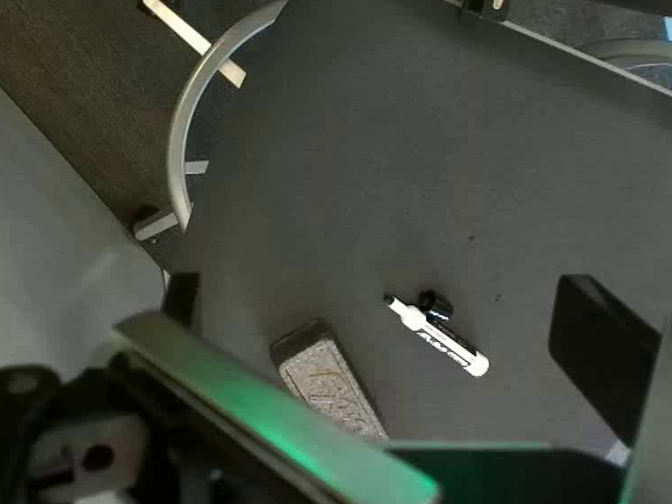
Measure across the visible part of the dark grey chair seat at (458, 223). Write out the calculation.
Real size ≈ 33.5 cm
Endpoints: (380, 417), (534, 37)
Apparent size = √((534 − 380)² + (417 − 37)²) = 410 px
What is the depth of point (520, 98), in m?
0.48
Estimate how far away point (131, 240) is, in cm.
120.6
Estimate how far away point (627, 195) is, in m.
0.53
